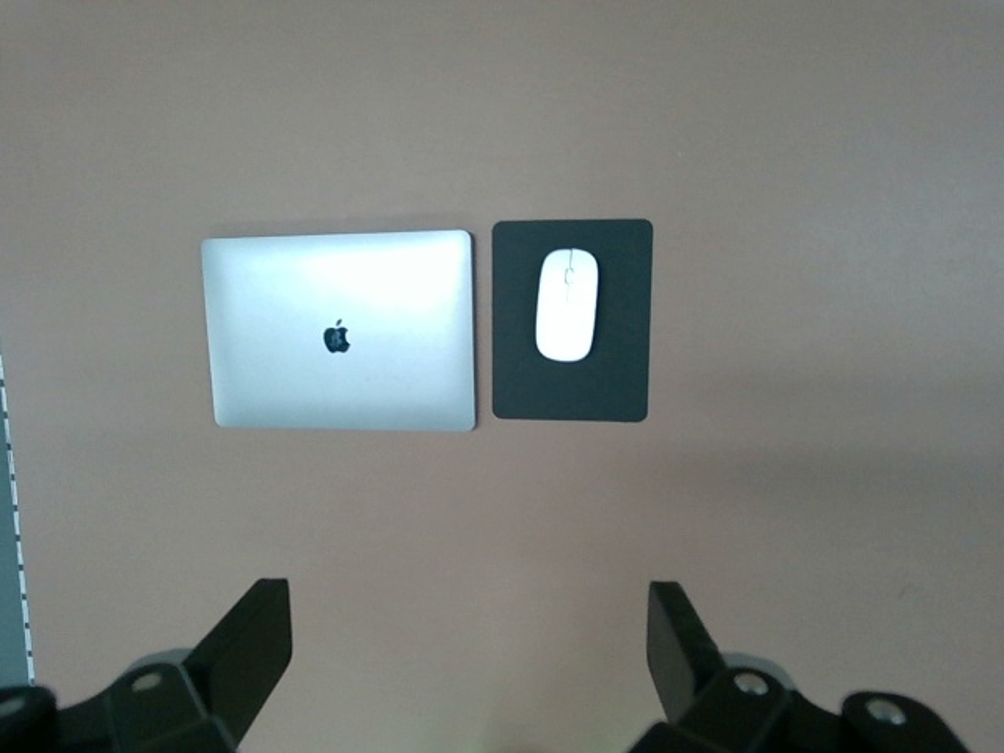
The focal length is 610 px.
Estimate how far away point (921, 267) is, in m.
0.583
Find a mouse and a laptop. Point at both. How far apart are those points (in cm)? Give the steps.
Mouse: at (570, 270), depth ≈ 61.2 cm
Laptop: at (336, 330), depth ≈ 65.8 cm
Difference across the image ≈ 25.4 cm
Depth difference = 65.8 - 61.2 = 4.6 cm
Straight-line distance = √(difference across the image² + depth difference²) = √(25.4² + 4.6²) = 25.8 cm
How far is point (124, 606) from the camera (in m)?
0.749
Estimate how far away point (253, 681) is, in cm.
12.9
